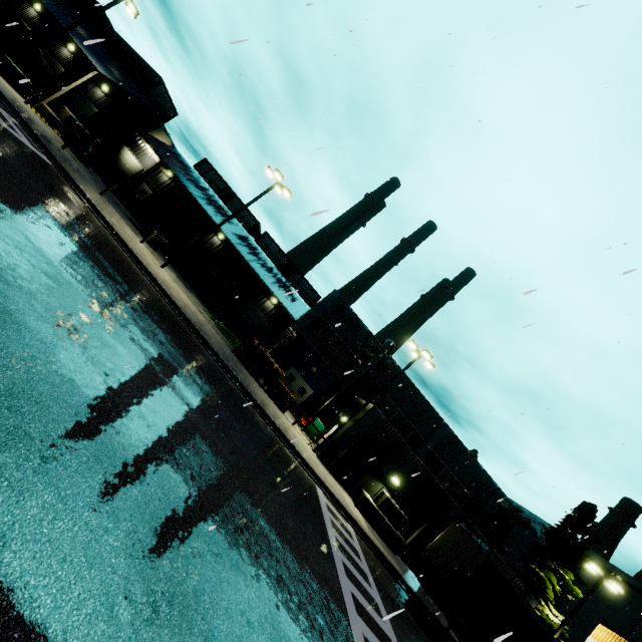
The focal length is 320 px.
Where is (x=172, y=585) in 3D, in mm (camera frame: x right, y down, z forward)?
(-1823, 3234, 3928)

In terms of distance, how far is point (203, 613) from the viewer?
4.03m

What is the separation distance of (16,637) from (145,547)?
1.70m

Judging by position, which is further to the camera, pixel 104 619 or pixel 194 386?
pixel 194 386

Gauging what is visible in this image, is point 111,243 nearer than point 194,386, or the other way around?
point 194,386

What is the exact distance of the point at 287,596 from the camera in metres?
6.05

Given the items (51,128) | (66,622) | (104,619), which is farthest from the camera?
(51,128)

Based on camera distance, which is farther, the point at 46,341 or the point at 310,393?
the point at 310,393

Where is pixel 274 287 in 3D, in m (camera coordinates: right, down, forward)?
(-4.65, -3.35, 32.00)

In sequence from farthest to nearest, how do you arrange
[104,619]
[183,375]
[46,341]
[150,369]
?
[183,375], [150,369], [46,341], [104,619]

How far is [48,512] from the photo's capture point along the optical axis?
325 centimetres

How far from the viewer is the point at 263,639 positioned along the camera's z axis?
464cm

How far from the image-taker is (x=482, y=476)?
2998 cm

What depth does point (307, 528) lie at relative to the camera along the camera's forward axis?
9883 mm

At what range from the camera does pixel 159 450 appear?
583cm

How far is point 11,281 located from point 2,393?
2.90 metres

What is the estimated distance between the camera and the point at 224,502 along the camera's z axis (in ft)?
21.4

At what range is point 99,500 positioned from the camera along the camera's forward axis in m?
3.90

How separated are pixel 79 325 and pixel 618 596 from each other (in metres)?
54.6

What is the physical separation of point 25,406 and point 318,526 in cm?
995

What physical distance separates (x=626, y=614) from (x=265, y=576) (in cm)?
4900

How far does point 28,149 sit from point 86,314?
12031 millimetres

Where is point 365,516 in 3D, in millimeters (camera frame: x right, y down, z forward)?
(2712, 11852, 19500)
